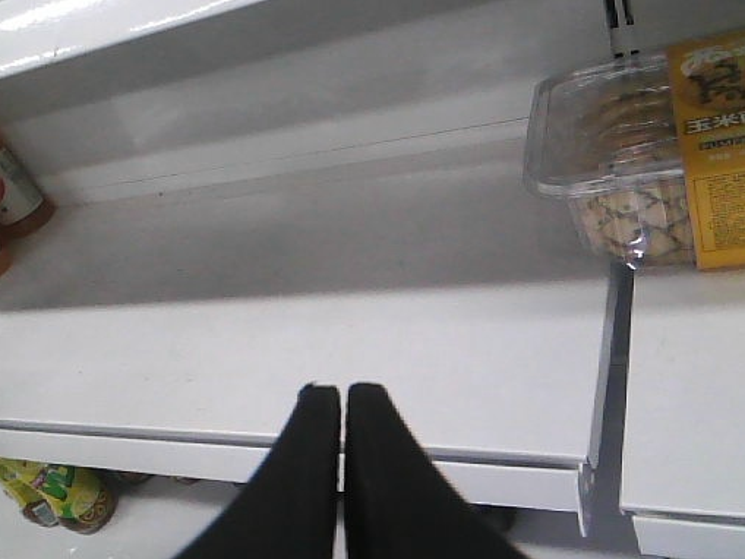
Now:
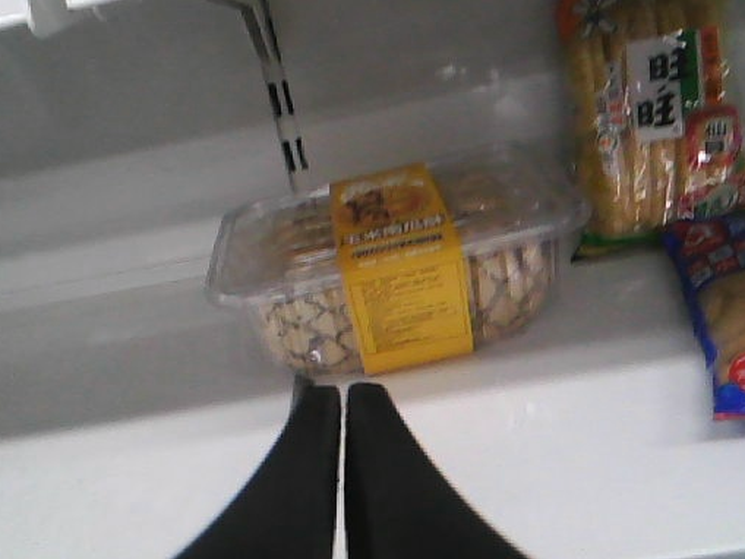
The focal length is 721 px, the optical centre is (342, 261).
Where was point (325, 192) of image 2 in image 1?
[662, 61]
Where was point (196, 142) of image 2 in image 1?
[509, 0]
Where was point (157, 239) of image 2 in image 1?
[461, 103]
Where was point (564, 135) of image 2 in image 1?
out of view
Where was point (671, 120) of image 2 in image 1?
out of view
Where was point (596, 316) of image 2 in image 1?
out of view
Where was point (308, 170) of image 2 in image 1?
[633, 27]
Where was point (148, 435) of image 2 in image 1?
[459, 306]
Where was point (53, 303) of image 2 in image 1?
[361, 164]
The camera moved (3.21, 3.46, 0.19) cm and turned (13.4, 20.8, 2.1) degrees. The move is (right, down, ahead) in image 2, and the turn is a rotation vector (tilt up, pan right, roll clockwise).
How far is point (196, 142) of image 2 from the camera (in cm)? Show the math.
Match in image 1: (509, 0)
Lens distortion: small
Corrected for the turn = (509, 0) rotated by (-13.4, -20.8, -2.1) degrees = (235, 182)
Disparity in y = 182 - 142 = 40 px
Pixels from centre = 182 - 261 = -79 px
Depth = (focal length × move down - pixels from centre × move ahead) / disparity = (721 × 3.46 - (-79) × 0.19) / 40 = (2494.66 - (-15.01)) / 40 = 2509.67 / 40 = 62.7 cm
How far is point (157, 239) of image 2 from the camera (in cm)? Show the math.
Match in image 1: (461, 103)
Lens distortion: small
Corrected for the turn = (461, 103) rotated by (-13.4, -20.8, -2.1) degrees = (193, 276)
Disparity in y = 276 - 239 = 37 px
Pixels from centre = 276 - 261 = 15 px
Depth = (focal length × move down - pixels from centre × move ahead) / disparity = (721 × 3.46 - 15 × 0.19) / 37 = (2494.66 - 2.85) / 37 = 2491.81 / 37 = 67.3 cm
